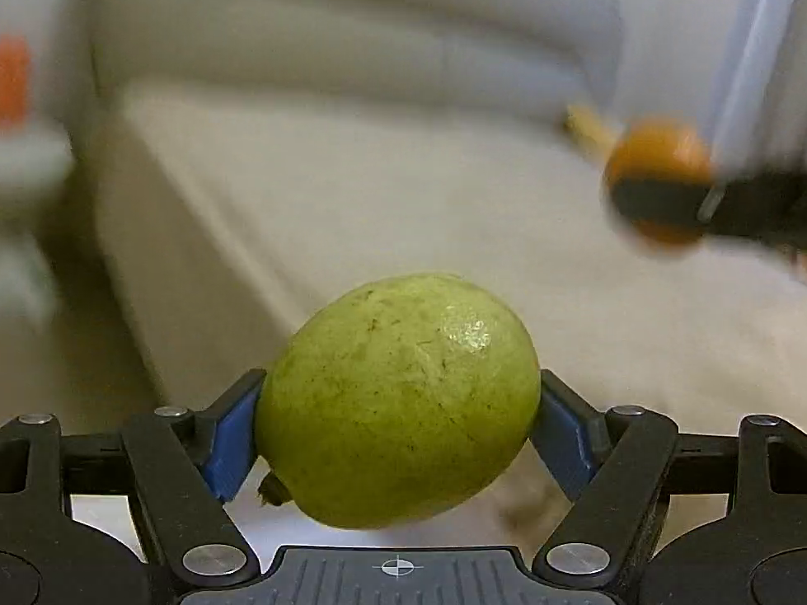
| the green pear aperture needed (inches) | 2.3 |
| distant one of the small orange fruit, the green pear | small orange fruit |
